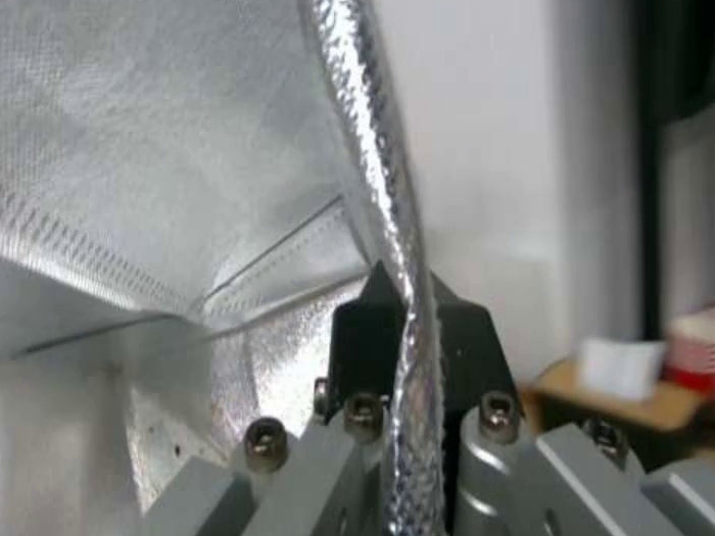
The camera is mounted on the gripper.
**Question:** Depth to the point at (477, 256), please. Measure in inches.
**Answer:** Close to 39.4 inches.

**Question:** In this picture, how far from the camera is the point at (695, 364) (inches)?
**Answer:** About 34.7 inches.

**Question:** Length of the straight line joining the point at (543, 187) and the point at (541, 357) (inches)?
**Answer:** I get 9.4 inches.

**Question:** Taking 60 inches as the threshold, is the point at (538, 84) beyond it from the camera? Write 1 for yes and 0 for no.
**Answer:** 0

